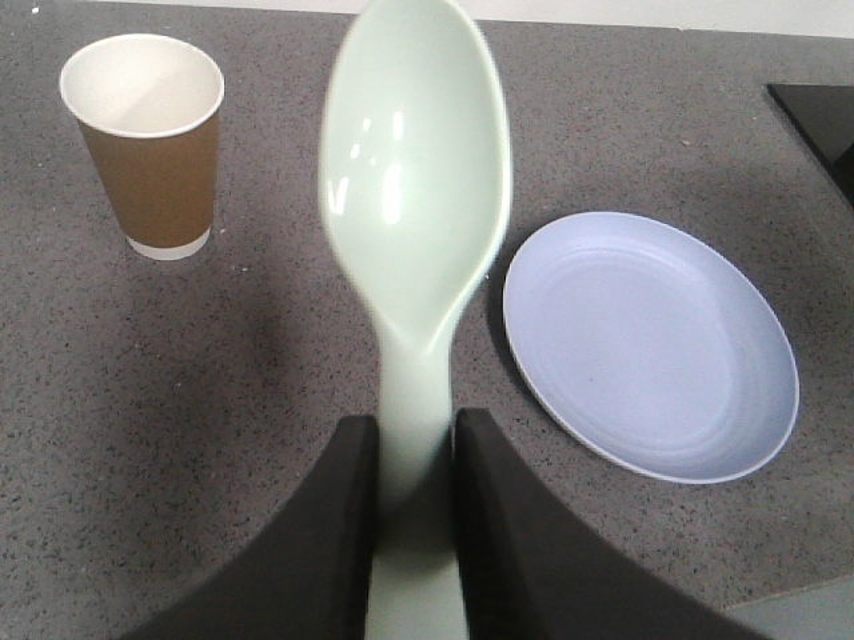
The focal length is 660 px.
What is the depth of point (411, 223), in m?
0.131
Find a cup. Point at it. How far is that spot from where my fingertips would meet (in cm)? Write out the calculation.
Where the fingertips would meet: pixel (415, 455), depth ≈ 12.0 cm
Cup: pixel (147, 142), depth ≈ 36.0 cm
Ahead = object depth - fingertip depth = 36.0 - 12.0 = 24.0 cm
Right of the fingertips ≈ -14.5 cm
Down from the fingertips ≈ -11.1 cm
Distance = √(ahead² + right² + down²) = √(24.0² + (-14.5)² + (-11.1)²) = 30.2 cm
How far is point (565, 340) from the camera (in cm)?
48.2
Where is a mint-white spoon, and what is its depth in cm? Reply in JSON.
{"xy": [412, 202], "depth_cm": 13.3}
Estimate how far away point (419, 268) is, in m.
0.127
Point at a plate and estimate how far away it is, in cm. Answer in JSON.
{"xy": [649, 347], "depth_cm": 49.6}
